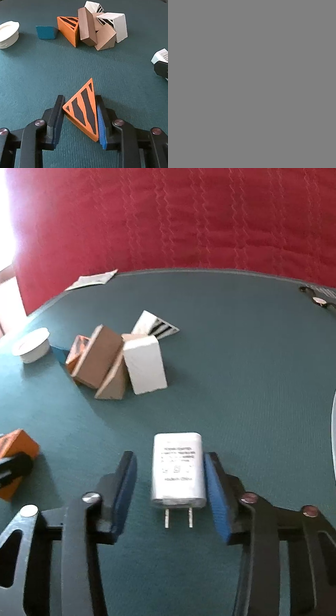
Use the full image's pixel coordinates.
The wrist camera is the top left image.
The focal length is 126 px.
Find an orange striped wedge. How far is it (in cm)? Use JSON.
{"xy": [83, 109], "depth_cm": 9.8}
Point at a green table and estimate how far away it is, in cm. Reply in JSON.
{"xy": [18, 75], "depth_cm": 15.7}
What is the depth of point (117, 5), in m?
0.283
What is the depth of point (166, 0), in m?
0.354
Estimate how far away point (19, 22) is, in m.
0.251
